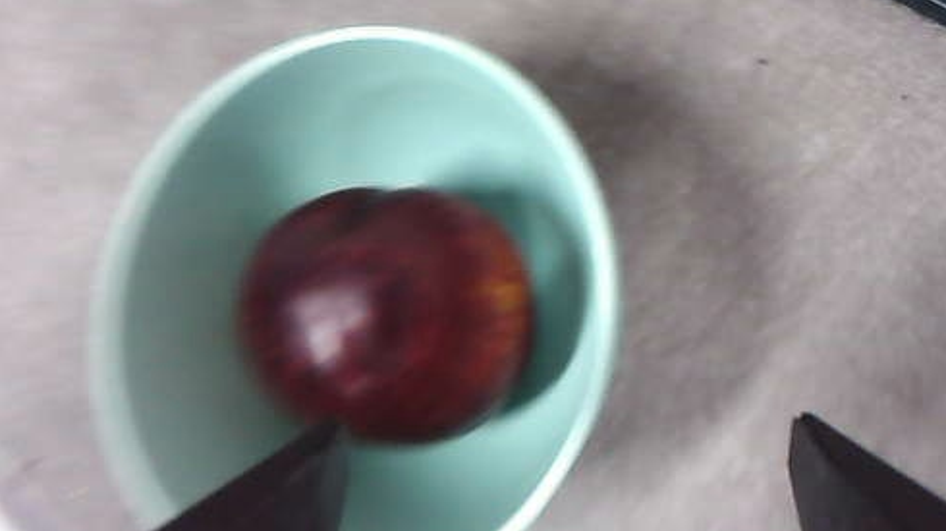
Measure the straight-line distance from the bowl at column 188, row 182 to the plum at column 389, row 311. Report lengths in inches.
They're about 2.3 inches apart.
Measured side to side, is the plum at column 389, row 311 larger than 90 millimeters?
no
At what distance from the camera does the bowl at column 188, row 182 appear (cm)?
Estimated at 19.4 centimeters.
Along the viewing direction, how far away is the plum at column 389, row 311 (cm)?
Somewhere near 17.4 centimeters.
